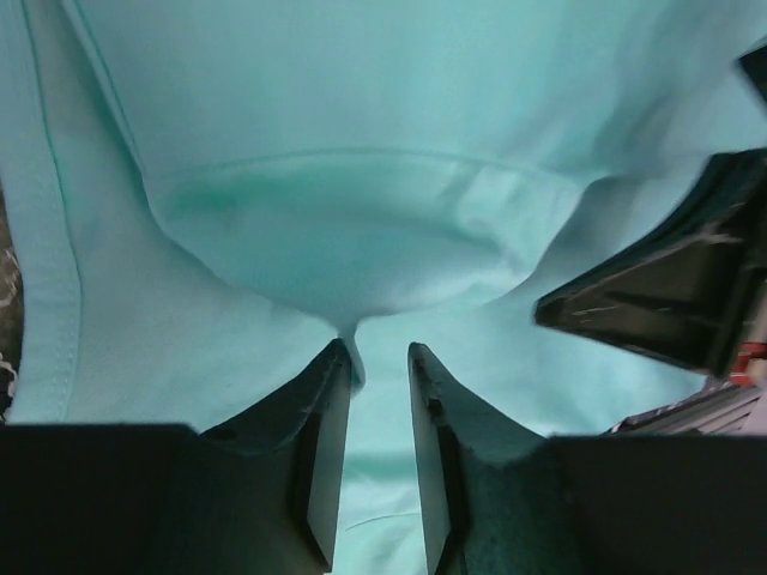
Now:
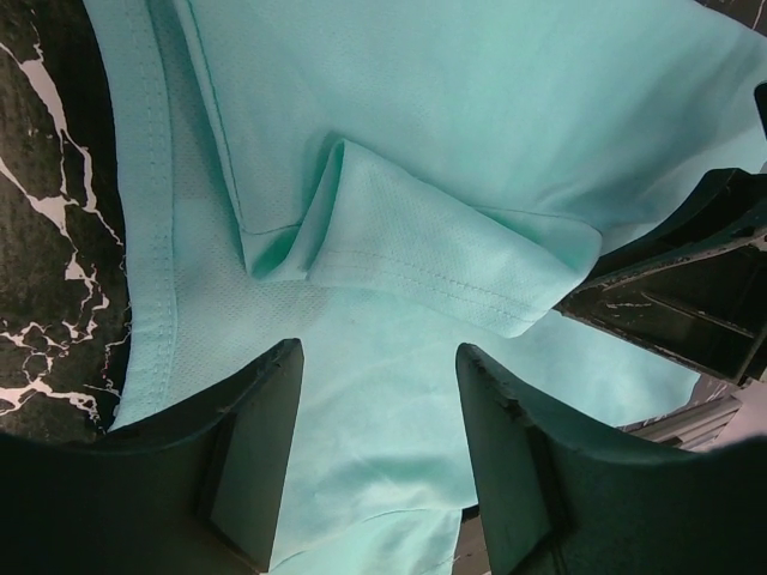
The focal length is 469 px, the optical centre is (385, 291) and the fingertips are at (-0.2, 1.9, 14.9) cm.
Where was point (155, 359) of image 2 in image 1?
[57, 332]
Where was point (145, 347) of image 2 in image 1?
[43, 317]
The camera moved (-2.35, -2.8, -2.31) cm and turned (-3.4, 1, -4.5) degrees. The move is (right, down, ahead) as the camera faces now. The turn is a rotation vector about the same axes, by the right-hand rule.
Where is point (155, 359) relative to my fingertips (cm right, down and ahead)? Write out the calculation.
Same point in image 1: (57, 332)
Lens distortion: small
With the camera's turn undone = (57, 332) rotated by (3.4, -1, 4.5) degrees = (44, 278)
Parallax in x = 44 − 155 = -111 px
Pixels from centre = 44 − 385 = -341 px
Depth = (focal length × move right − pixels from centre × move ahead) / parallax = (469 × (-2.35) − (-341) × (-2.31)) / (-111) = (-1102.15 − 787.71) / (-111) = -1889.86 / (-111) = 17.0 cm
Right of the camera = (x − centre x) × depth / focal length = (155 − 385) × 17.0 / 469 = -8.3 cm
Down from the camera = (y − centre y) × depth / focal length = (359 − 291) × 17.0 / 469 = 2.5 cm
Offset = (right, down, depth) − fingertips = (-8.3, 2.5, 17.0) − (-0.2, 1.9, 14.9) = (-8.1, 0.6, 2.1) cm
Between the fingers? no
